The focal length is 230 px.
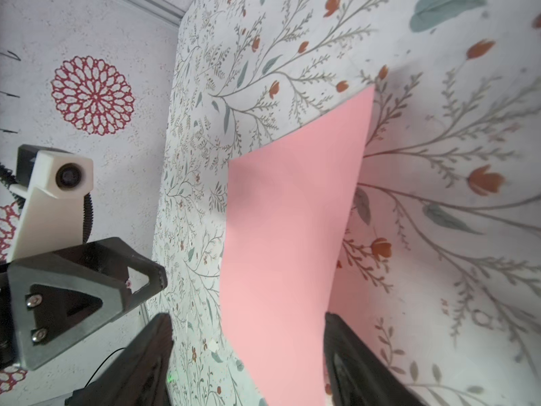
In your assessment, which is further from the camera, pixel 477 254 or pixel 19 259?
pixel 19 259

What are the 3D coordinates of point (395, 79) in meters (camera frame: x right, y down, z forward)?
(0.070, -0.066, 0.136)

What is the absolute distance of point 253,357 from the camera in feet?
0.72

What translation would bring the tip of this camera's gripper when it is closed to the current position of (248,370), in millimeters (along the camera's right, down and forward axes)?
(-12, 106, 131)

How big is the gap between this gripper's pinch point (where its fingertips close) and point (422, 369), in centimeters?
9.0

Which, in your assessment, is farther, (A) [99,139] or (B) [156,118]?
(B) [156,118]

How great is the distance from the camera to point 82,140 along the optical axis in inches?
20.14

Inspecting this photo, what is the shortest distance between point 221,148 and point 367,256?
228mm

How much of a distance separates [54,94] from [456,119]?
0.70m

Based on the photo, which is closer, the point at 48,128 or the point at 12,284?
the point at 12,284

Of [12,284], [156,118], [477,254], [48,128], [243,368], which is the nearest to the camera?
[477,254]

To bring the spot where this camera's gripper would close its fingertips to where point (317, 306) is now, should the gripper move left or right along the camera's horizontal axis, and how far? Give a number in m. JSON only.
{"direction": "right", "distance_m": 0.043}

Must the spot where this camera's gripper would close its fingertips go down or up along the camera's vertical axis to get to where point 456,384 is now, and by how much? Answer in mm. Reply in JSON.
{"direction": "down", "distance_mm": 26}

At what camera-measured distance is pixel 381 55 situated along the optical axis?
14.3 cm

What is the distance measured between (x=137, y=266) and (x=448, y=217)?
0.648 ft

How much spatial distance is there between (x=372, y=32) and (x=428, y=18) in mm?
32

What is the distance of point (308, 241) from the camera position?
17.8 centimetres

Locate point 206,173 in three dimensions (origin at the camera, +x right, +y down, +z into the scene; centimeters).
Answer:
(-9.9, -4.3, 33.8)

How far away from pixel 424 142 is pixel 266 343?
0.19 metres

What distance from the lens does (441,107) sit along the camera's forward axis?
0.390 feet

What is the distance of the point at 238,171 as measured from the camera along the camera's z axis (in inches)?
10.40

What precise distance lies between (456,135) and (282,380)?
19.7 cm

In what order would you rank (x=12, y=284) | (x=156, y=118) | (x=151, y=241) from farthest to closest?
(x=151, y=241), (x=156, y=118), (x=12, y=284)

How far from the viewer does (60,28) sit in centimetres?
44.9

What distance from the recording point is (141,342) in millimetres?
72

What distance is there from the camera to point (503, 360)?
0.10 meters

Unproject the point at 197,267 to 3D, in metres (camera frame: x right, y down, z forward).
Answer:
(-0.113, 0.092, 0.340)
